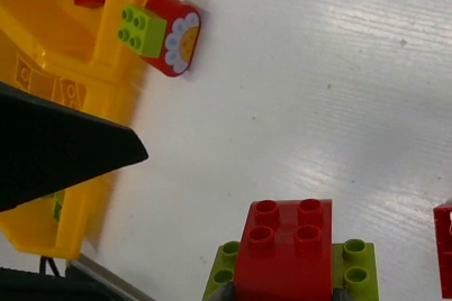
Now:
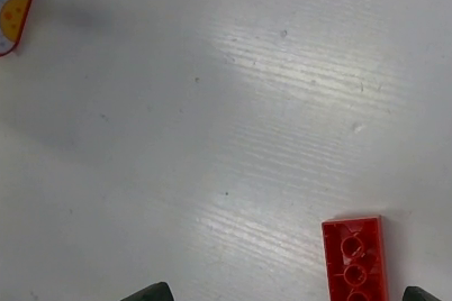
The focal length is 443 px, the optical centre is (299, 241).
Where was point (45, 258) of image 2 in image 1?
[210, 231]
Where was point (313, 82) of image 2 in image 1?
[428, 85]
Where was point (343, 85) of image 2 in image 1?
out of view
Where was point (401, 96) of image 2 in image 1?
out of view
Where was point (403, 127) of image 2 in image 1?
out of view
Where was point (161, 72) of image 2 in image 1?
[299, 81]
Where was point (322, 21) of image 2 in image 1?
[437, 30]
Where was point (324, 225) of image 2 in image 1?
[435, 210]
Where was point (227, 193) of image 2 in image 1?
[353, 181]
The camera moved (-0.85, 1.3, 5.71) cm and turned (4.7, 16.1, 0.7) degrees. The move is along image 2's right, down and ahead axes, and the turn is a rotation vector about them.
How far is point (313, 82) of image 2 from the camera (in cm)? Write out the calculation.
Match in image 1: (428, 85)
Lens distortion: small
Without the rotation = (428, 85) rotated by (-4.7, -16.1, -0.7) degrees = (297, 129)
Disparity in y = 129 - 82 = 47 px
Pixels from centre = 129 - 241 = -112 px
Depth = (focal length · move down - pixels from centre · move ahead) / disparity = (443 · 1.3 - (-112) · 5.71) / 47 = (575.9 - (-639.52)) / 47 = 1215.42 / 47 = 25.9 cm
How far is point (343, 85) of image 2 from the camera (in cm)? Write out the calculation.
Match in image 1: out of view, so can't triangulate
Depth ≈ 25.6 cm
